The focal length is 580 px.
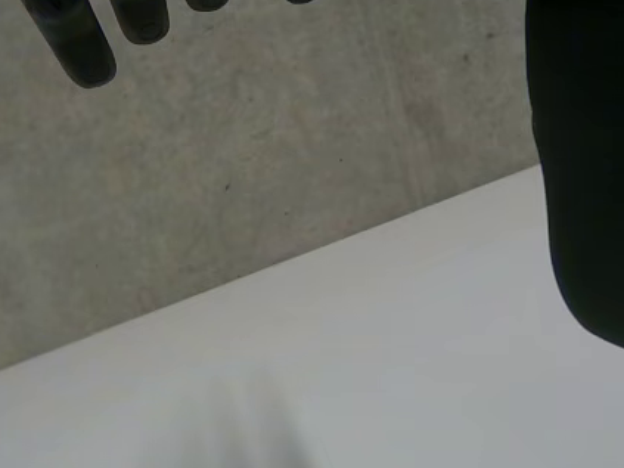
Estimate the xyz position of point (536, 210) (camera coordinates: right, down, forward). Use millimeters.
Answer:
(228, -24, 582)

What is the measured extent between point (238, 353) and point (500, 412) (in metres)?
0.231

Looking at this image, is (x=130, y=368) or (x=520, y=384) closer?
(x=520, y=384)

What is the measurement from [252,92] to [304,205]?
0.447 feet

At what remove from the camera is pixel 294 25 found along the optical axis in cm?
60.2

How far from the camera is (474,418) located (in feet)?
1.166

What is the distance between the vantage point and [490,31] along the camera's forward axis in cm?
66.0

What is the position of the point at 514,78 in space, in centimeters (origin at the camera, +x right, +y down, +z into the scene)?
(24.1, -18.5, 68.2)

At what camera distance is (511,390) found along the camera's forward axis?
14.34 inches

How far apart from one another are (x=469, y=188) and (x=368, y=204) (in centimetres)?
13.1

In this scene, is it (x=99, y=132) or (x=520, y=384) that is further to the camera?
(x=99, y=132)

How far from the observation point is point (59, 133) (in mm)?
568

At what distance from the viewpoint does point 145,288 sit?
62.5 cm

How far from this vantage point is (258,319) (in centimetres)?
54.5

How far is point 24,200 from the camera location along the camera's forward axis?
1.883 ft

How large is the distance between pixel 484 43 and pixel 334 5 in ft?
0.609

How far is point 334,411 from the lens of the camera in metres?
0.399

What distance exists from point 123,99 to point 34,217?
147 mm

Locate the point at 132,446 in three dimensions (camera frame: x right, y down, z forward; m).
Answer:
(-0.128, 0.152, 0.417)

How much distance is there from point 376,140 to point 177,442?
389 millimetres

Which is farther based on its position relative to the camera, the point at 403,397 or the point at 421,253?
the point at 421,253
